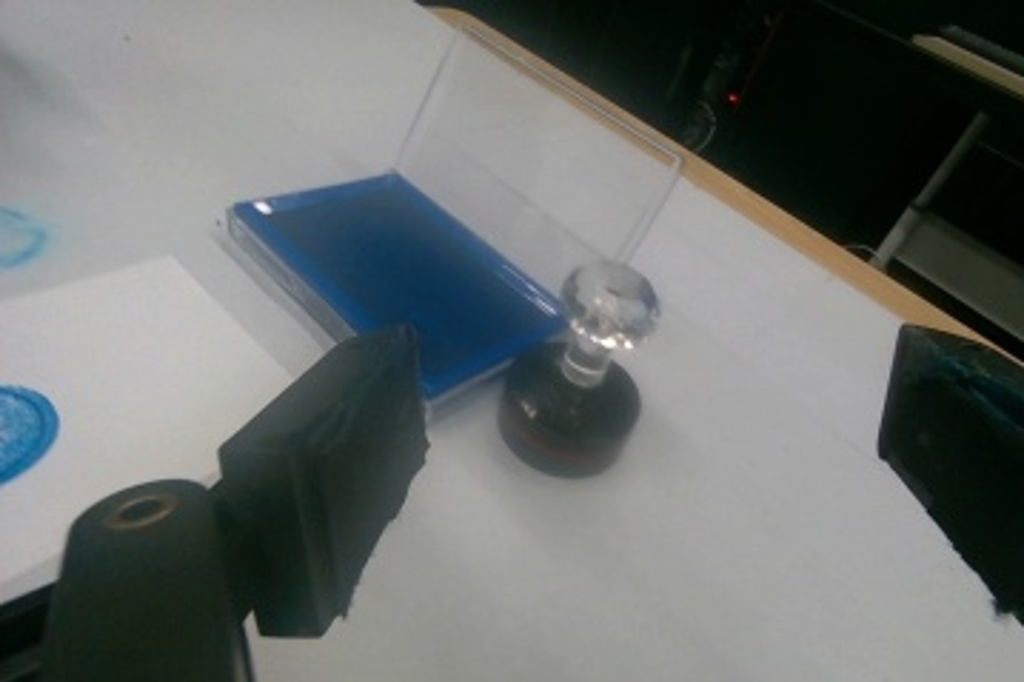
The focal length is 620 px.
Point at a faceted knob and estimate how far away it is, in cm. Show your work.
Location: (611, 301)
Opposite edges: (571, 325), (654, 325)
Apparent span = 654 - 571 = 83 px
True span ~ 2.7 cm
Distance = focal length * true span / apparent span = 620 * 2.7 / 83 = 20.2 cm
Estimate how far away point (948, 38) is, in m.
1.243
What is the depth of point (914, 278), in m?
1.695
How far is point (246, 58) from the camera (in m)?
0.401
